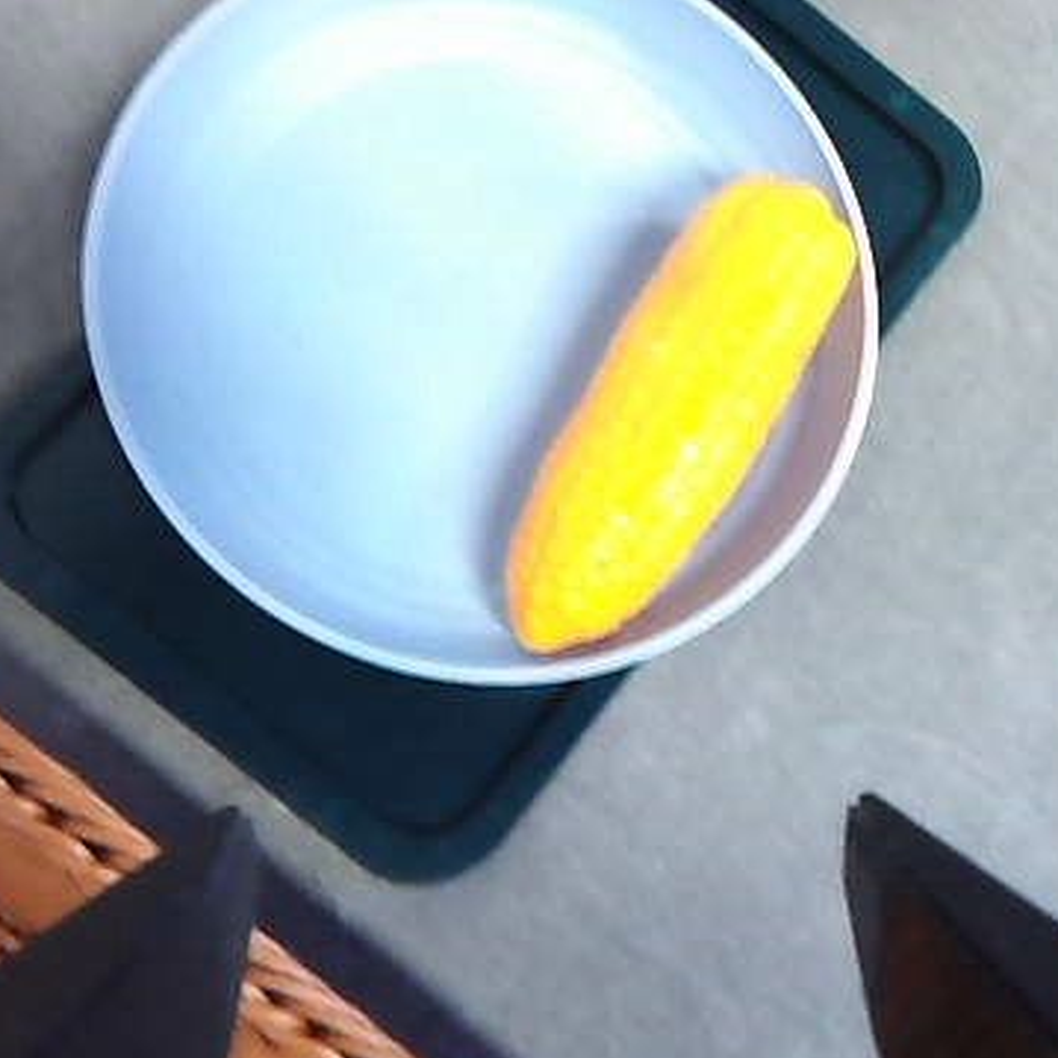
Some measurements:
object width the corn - 44 millimeters
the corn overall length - 139 millimeters
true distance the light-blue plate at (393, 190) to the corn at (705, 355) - 105 millimeters
